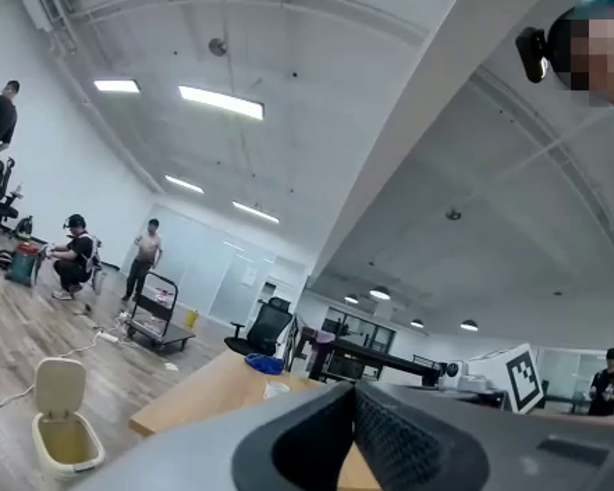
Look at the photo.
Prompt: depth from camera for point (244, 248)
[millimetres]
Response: The depth is 6186 mm.

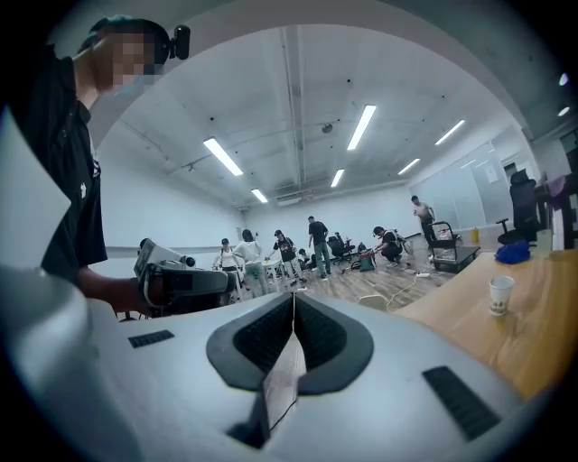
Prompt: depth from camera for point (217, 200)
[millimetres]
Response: The depth is 4283 mm.

